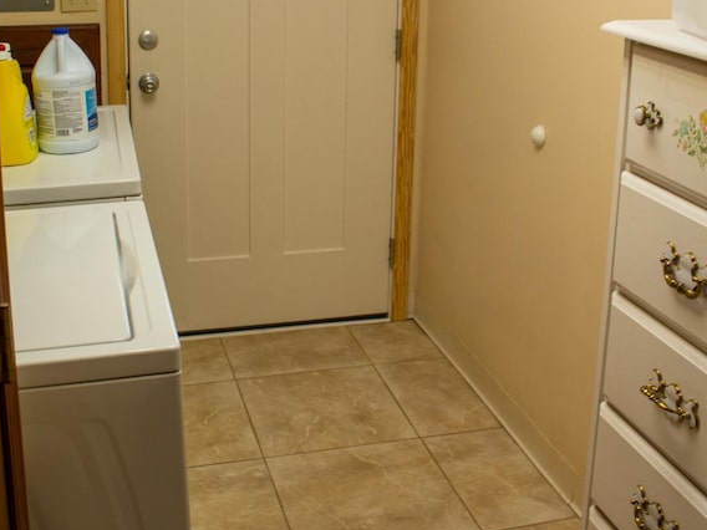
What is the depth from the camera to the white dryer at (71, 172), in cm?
229.7
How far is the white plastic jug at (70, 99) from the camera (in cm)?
257.8
